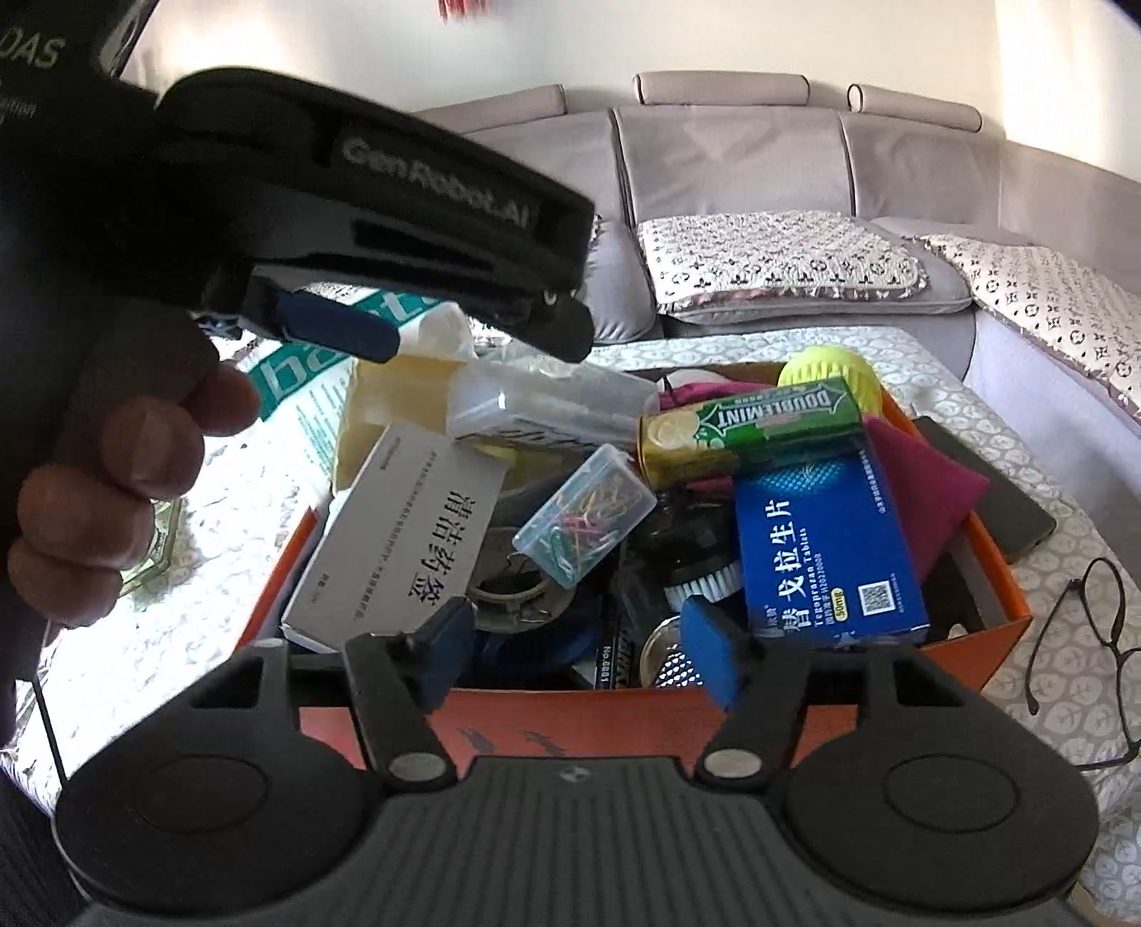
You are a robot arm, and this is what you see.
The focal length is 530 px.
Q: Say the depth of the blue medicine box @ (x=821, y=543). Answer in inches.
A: Estimated at 4.9 in.
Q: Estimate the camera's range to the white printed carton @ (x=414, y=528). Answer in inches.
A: Close to 5.9 in.
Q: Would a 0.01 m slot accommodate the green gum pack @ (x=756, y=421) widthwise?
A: no
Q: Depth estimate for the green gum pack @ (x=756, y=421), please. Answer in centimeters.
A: Approximately 13.6 cm.
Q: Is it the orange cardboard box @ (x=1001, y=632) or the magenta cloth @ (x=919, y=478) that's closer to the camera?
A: The orange cardboard box is nearer.
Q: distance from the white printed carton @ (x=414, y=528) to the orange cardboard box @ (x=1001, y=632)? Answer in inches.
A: About 6.7 in.
